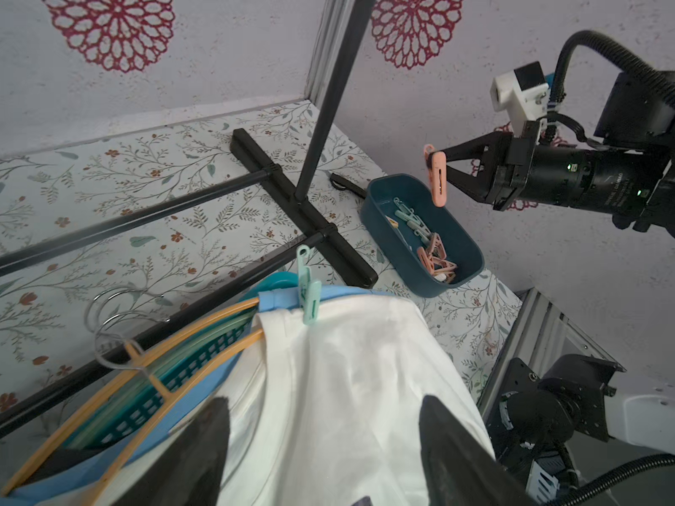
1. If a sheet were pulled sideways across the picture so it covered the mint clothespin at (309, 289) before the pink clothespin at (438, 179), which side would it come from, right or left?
Left
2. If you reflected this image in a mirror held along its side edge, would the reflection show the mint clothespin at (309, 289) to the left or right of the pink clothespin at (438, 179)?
Right
